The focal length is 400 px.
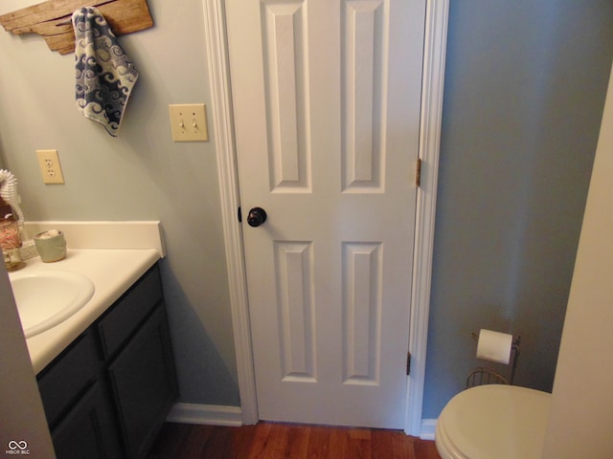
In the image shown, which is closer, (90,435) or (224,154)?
(90,435)

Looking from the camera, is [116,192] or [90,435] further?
[116,192]

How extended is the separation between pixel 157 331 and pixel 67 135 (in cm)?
77

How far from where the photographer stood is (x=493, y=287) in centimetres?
141

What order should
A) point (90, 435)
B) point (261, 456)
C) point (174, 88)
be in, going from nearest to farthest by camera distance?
point (90, 435) < point (174, 88) < point (261, 456)

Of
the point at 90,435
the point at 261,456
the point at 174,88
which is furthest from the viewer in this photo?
the point at 261,456

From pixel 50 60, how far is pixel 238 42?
25.3 inches

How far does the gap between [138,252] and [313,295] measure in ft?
2.17

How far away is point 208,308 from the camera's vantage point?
5.19ft

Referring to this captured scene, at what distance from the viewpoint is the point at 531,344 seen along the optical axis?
1452 mm

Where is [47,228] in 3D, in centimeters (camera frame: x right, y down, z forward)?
(-98, -1, 152)

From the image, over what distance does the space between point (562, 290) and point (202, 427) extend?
1506 mm

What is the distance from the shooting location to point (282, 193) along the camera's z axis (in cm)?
140

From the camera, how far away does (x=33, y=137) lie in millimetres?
1431

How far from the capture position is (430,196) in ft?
4.37

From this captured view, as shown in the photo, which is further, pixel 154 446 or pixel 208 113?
pixel 154 446

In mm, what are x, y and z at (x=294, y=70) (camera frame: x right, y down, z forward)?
(-38, -502, 1270)

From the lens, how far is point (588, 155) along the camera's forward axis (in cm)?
124

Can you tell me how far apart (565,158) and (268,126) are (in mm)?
941

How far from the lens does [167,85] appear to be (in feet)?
4.36

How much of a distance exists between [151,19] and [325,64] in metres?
0.57

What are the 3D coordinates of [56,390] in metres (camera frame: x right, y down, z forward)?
(-0.59, 0.38, 0.95)

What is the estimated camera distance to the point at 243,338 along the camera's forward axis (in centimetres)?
159
